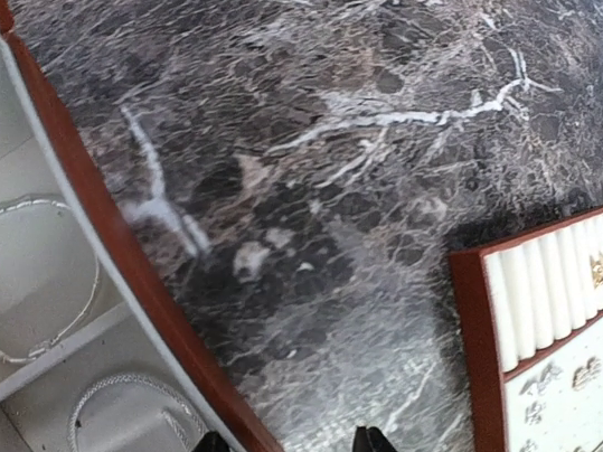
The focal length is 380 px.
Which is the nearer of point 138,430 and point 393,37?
point 138,430

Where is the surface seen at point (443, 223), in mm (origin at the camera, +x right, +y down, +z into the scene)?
(68, -2, 177)

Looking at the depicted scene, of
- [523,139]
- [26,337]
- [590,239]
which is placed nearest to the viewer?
[26,337]

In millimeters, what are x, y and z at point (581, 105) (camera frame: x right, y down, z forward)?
(218, -95, 235)

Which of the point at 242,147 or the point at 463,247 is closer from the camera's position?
the point at 242,147

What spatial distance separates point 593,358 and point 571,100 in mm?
184

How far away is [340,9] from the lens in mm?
180

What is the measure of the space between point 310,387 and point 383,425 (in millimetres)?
41

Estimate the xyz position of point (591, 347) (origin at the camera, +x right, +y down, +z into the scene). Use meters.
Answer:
(0.169, 0.068, 0.171)

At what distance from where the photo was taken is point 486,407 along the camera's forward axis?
157mm

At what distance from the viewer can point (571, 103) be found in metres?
0.231

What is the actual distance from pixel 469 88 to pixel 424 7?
2.26 inches

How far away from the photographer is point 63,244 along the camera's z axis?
0.416 feet

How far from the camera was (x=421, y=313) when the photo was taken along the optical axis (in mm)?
166

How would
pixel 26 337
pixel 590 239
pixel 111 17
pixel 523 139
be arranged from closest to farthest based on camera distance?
pixel 26 337
pixel 111 17
pixel 590 239
pixel 523 139

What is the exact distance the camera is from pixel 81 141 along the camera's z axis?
0.448ft

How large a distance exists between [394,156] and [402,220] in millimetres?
31

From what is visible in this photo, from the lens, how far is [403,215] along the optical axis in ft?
0.560

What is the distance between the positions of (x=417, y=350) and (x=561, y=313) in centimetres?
8.4

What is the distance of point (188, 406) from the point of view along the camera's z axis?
0.431 ft

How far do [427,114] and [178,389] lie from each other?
17.1cm

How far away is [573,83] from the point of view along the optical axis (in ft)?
0.778

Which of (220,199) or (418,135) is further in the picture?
(418,135)
